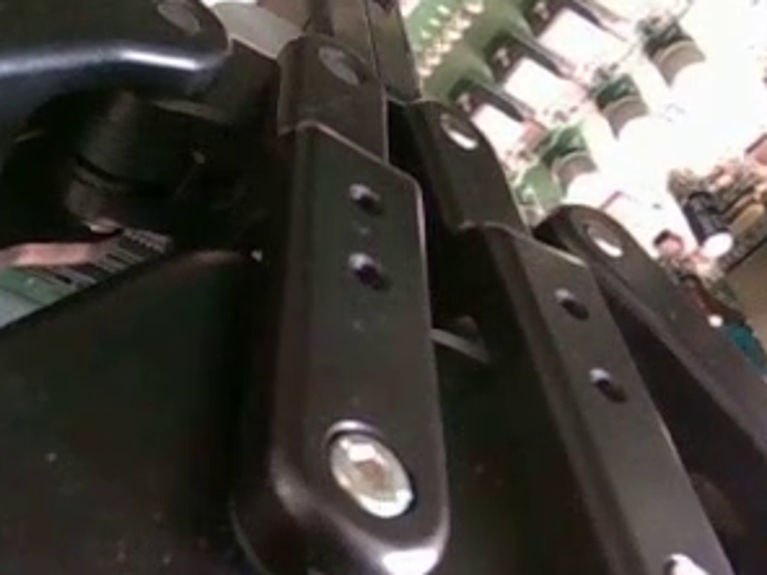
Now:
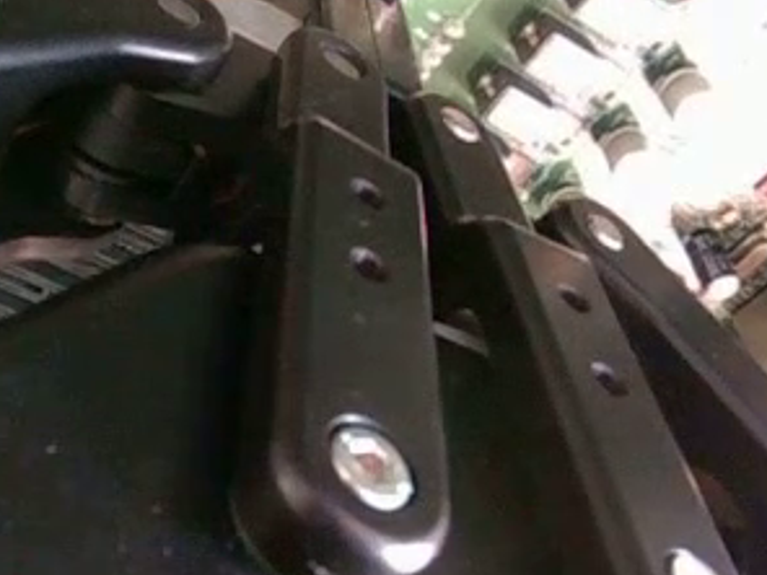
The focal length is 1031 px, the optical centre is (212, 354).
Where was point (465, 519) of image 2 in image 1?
on the gripper
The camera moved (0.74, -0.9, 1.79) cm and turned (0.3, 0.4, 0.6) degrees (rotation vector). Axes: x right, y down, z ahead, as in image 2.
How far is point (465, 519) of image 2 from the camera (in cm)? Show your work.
Same point in image 1: it moves with the camera, so can't triangulate
Estimated depth ≈ 8.8 cm
